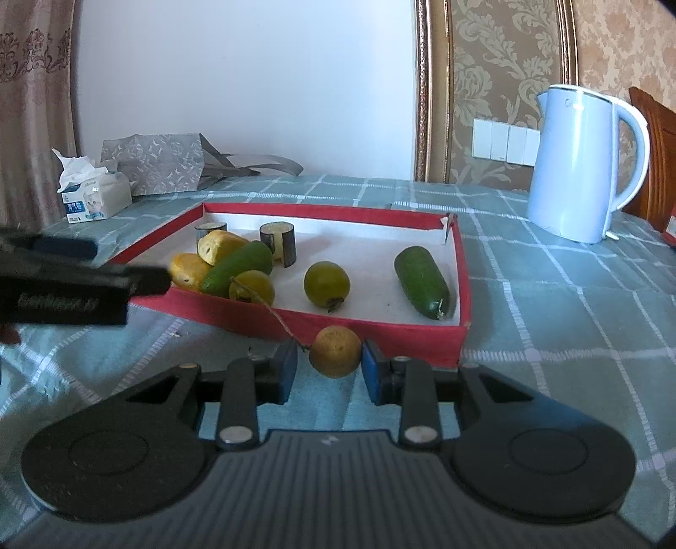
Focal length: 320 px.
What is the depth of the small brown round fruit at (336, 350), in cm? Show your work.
Actual size ≈ 2.3 cm
Opposite edges: (323, 375), (349, 329)
Apparent size = sqrt((349 - 323)^2 + (375 - 329)^2) = 53 px
Depth = focal length * actual size / apparent size = 320 * 2.3 / 53 = 13.9 cm
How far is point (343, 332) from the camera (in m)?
0.137
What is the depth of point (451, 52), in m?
0.528
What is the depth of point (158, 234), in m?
0.322
